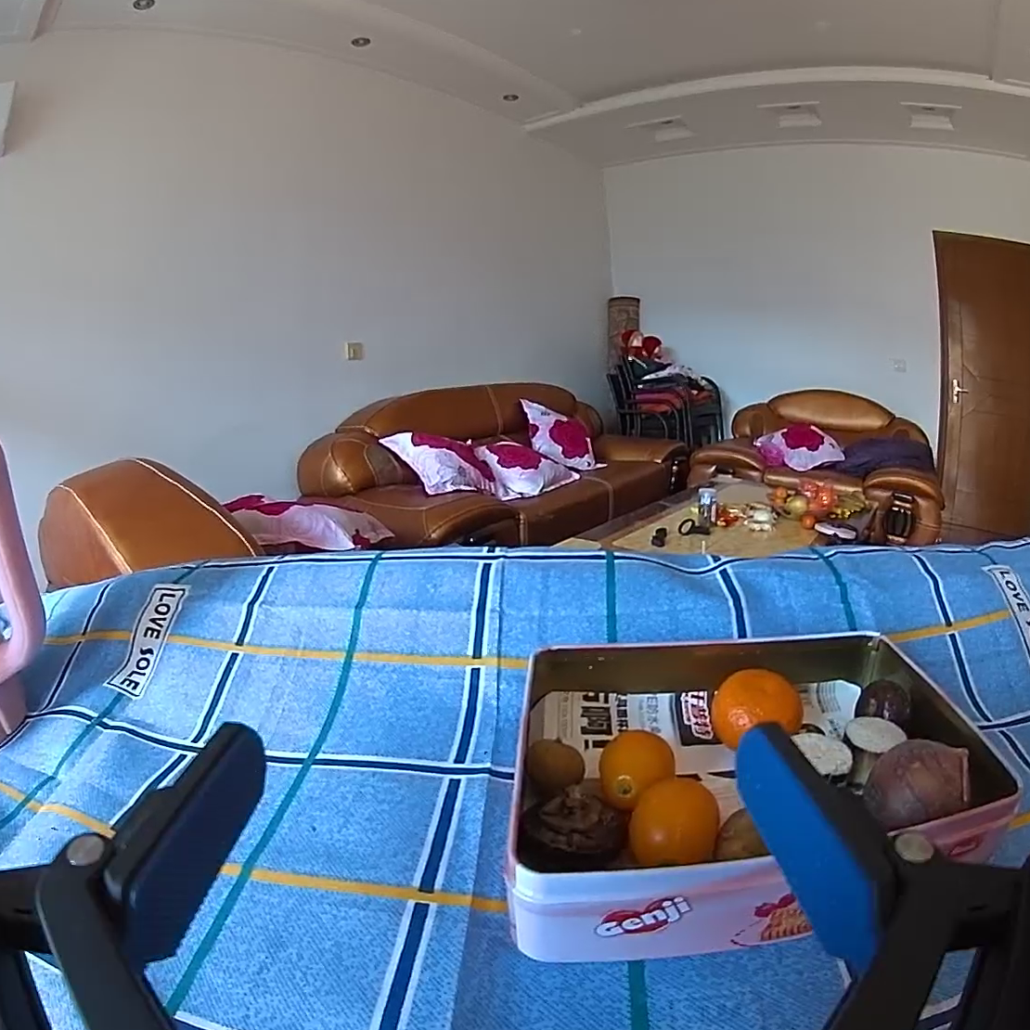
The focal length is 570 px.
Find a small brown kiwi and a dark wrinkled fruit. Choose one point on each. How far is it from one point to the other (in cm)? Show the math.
Small brown kiwi: at (553, 766), depth ~ 23.3 cm
Dark wrinkled fruit: at (883, 699), depth ~ 22.7 cm
Gap in the image plane ~ 16.7 cm
Depth gap = 23.3 - 22.7 = 0.6 cm
Total distance = sqrt(gap in the image plane**2 + depth gap**2) = sqrt(16.7**2 + 0.6**2) = 16.7 cm
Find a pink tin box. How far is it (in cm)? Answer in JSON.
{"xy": [728, 904], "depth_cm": 14.5}
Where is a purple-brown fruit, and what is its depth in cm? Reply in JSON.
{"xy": [920, 782], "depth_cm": 15.7}
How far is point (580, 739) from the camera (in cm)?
27.9
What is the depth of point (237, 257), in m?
2.034
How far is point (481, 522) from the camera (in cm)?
208.7
